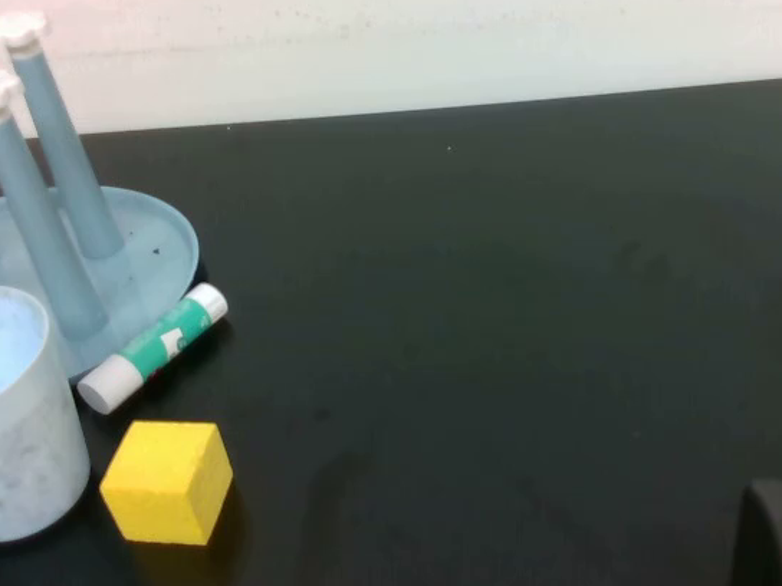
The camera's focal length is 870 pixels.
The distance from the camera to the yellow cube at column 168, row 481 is 28.7 cm.
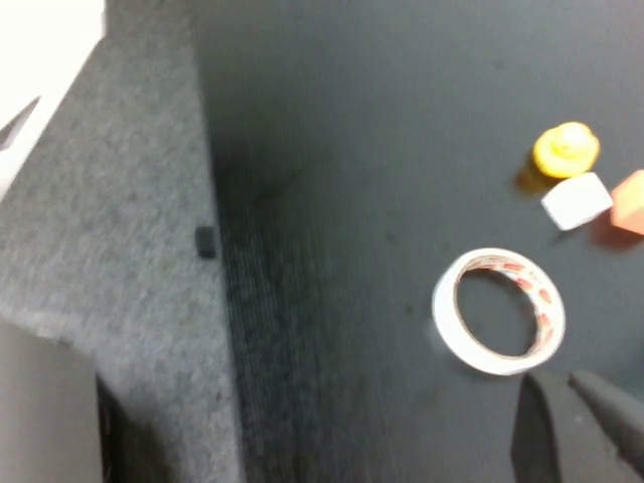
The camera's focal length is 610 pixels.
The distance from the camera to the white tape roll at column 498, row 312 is 45.9 cm.
